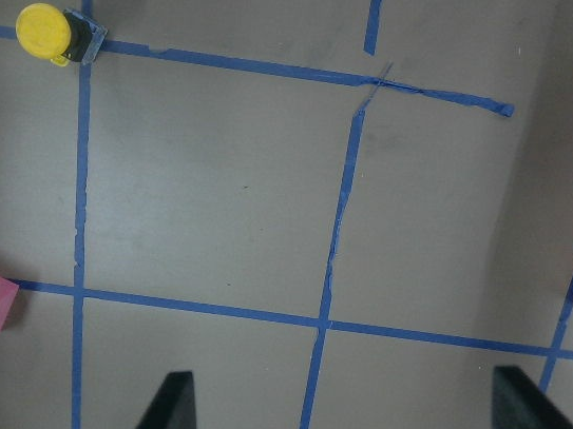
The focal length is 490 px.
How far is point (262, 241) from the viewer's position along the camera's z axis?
471 millimetres

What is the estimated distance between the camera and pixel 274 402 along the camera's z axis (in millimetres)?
520

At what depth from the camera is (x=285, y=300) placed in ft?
1.598

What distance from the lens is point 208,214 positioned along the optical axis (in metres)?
0.466

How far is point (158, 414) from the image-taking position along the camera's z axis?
12.2 centimetres

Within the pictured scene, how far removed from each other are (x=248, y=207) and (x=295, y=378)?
190 millimetres

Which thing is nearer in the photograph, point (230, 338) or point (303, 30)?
point (303, 30)

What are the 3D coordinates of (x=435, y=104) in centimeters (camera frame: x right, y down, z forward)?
(13.2, -9.7, 42.8)

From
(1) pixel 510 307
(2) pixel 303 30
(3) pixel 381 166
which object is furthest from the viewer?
(1) pixel 510 307

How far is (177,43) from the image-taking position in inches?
16.67

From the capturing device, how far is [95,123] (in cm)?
44.6

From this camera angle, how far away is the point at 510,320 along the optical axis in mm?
483

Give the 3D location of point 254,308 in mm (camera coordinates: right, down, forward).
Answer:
(-31, 93, 491)

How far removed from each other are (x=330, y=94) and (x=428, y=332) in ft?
0.837

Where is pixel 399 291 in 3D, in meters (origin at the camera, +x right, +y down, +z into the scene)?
(0.111, 0.076, 0.479)

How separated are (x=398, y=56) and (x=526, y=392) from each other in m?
0.347

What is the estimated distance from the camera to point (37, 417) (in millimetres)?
538

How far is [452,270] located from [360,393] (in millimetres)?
163

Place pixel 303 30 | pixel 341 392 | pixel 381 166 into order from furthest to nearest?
pixel 341 392, pixel 381 166, pixel 303 30

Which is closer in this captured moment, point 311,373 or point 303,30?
point 303,30

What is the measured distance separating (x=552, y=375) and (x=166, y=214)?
422 mm

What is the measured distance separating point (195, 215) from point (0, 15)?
0.239m

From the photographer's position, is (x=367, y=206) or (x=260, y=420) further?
(x=260, y=420)
